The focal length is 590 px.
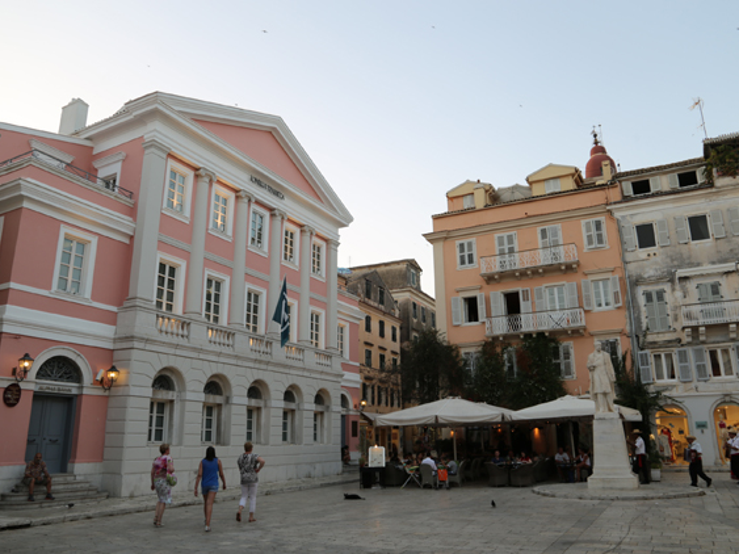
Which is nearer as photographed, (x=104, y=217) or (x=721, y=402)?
(x=104, y=217)

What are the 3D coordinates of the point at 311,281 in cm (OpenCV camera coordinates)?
(-260, 21, 2667)

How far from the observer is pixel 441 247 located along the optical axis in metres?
32.2

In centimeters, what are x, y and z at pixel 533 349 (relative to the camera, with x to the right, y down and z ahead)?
(764, 339, 2771)

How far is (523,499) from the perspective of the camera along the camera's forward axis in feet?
47.4

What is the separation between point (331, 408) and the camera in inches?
1019

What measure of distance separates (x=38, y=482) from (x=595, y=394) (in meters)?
14.2

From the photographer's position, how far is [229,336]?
20.9m

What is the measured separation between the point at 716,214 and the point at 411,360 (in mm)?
15553

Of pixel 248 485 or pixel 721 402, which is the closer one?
pixel 248 485

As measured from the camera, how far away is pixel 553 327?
27964mm

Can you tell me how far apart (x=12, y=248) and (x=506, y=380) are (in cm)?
2059

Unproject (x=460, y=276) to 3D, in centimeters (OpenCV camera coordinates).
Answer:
(477, -3, 3130)

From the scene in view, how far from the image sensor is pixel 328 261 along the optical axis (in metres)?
28.2

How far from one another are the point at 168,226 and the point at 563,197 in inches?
771

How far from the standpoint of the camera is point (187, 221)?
20.3 meters

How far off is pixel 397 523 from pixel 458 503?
359 centimetres

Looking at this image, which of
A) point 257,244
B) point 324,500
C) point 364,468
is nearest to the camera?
point 324,500

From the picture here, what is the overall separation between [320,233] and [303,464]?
10.2 metres

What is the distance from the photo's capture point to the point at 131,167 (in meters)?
19.4

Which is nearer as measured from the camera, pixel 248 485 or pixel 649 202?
pixel 248 485

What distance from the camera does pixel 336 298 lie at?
2782 cm

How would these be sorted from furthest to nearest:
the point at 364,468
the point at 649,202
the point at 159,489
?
the point at 649,202 → the point at 364,468 → the point at 159,489
